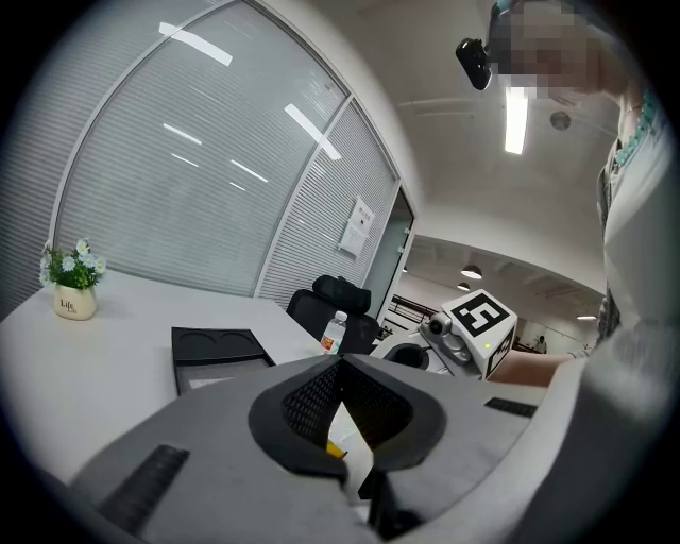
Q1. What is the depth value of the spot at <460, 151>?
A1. 73 inches

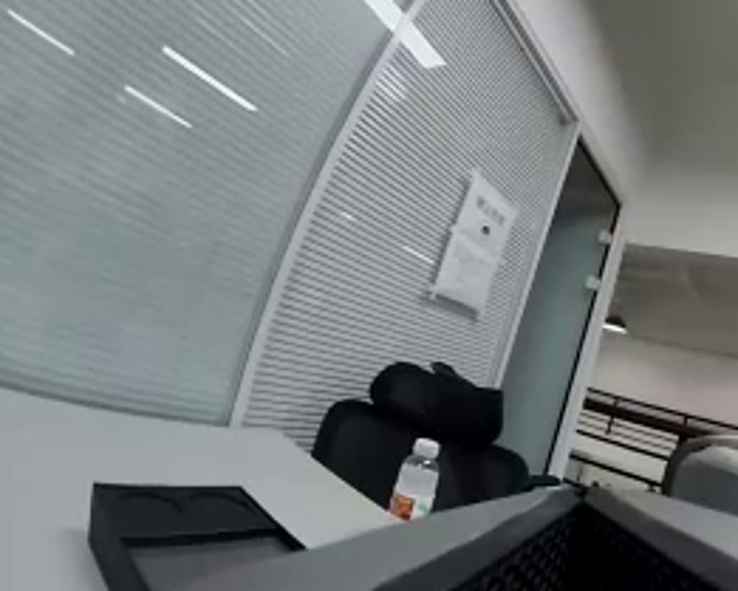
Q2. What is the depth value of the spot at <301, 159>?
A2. 46 inches

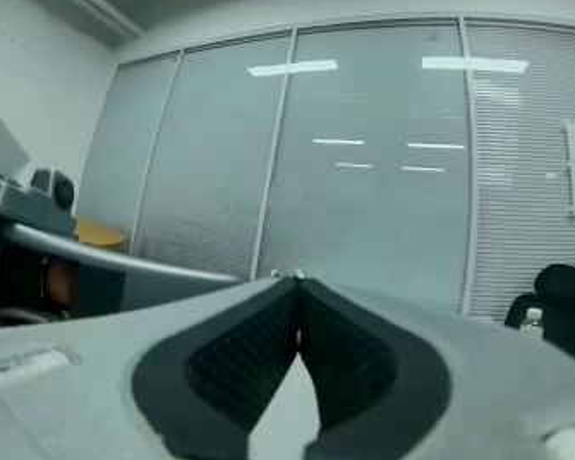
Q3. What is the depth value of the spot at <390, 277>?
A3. 51 inches

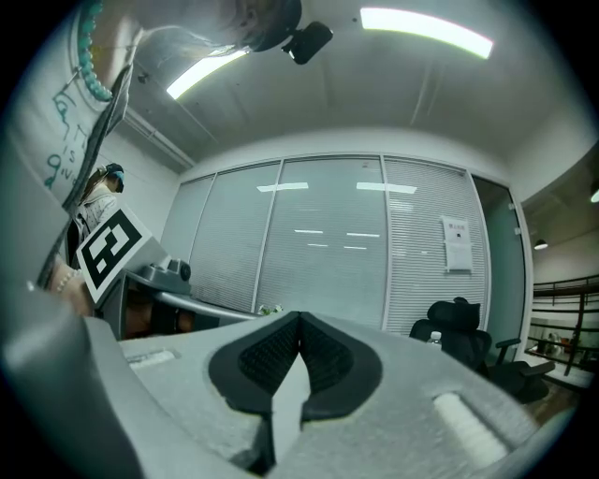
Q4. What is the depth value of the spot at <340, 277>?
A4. 44 inches

